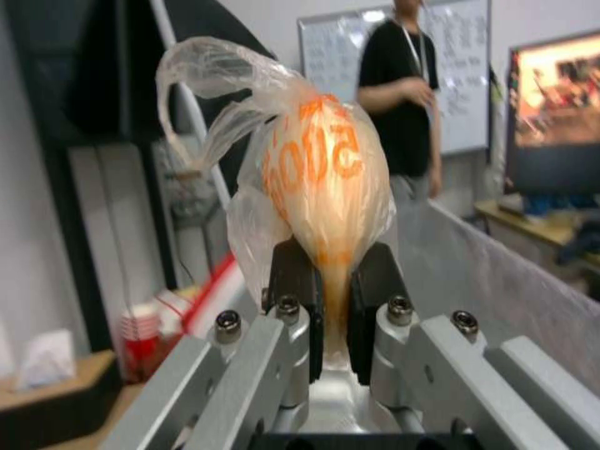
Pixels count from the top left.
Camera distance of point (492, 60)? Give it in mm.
I'd estimate 2623 mm.
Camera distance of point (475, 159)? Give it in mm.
I'd estimate 3090 mm.
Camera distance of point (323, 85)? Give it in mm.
I'd estimate 2401 mm.
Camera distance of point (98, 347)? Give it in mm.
I'd estimate 792 mm.
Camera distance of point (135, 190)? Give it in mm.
I'd estimate 1070 mm.
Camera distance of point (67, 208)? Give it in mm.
I'd estimate 720 mm.
